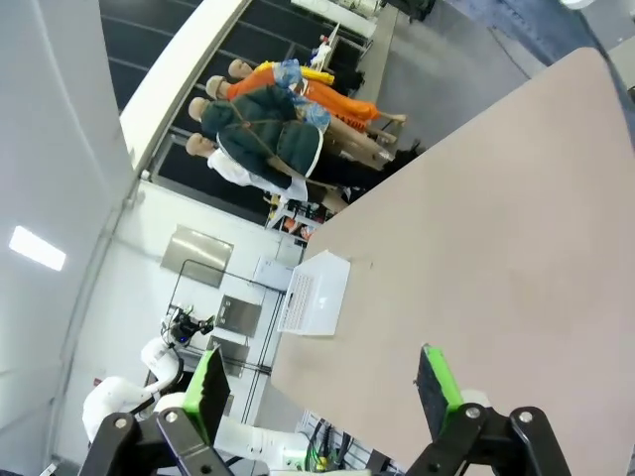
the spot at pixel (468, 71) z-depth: 2264 mm
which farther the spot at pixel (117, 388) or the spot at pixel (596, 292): the spot at pixel (117, 388)
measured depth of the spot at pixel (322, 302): 909 mm
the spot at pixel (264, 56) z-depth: 4845 mm
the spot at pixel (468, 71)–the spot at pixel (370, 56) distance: 3389 mm
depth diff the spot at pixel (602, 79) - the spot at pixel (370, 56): -4804 mm
